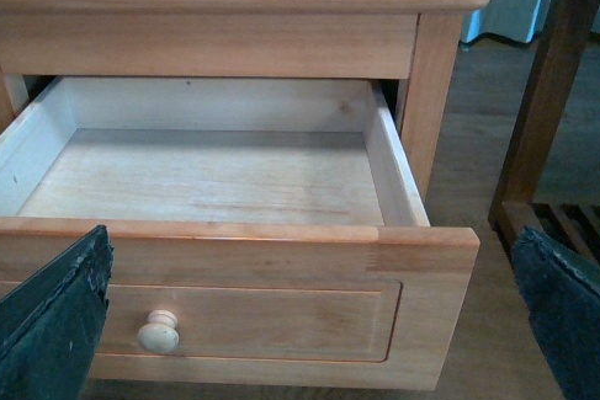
the round wooden knob near 157,336 forward offset from the jaw tips along the tool axis	4.5 inches
left or right from the gripper to the round wooden knob near 157,336	Left
required vertical end effector shift to the round wooden knob near 157,336, wrist frame	7.3 inches down
